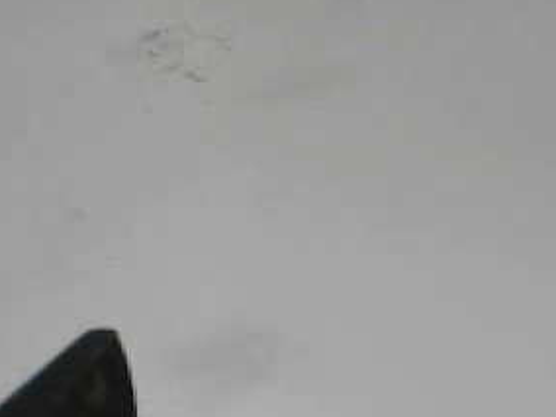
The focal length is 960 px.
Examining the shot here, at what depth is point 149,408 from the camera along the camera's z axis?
375 mm

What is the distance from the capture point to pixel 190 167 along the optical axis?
445 millimetres

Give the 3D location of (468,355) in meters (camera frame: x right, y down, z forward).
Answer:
(0.073, 0.057, 0.365)

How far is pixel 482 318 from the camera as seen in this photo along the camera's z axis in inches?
14.73

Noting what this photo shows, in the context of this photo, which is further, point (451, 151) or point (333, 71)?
point (333, 71)

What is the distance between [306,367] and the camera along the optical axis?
37.4 centimetres

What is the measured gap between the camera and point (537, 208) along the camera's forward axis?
0.401m

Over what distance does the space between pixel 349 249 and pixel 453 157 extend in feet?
0.217

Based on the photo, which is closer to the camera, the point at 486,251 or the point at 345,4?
the point at 486,251

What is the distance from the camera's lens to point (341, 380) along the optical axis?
1.208 feet

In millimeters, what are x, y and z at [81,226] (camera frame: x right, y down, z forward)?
(-85, 8, 434)

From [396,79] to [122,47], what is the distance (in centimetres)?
14.2

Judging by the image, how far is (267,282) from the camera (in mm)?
401

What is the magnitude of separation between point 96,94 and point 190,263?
0.116m

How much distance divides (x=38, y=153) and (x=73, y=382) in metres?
0.375

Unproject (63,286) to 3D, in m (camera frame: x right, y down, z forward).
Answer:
(-0.088, 0.033, 0.416)

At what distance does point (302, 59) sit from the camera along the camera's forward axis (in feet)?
1.561

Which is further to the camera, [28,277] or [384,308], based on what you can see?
[28,277]

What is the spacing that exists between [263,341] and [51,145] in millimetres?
152

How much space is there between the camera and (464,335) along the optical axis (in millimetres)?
371

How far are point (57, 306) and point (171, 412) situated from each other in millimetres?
72

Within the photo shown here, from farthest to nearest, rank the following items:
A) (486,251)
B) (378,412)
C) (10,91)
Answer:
(10,91) → (486,251) → (378,412)

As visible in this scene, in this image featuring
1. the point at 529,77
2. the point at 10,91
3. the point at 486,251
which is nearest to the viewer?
the point at 486,251
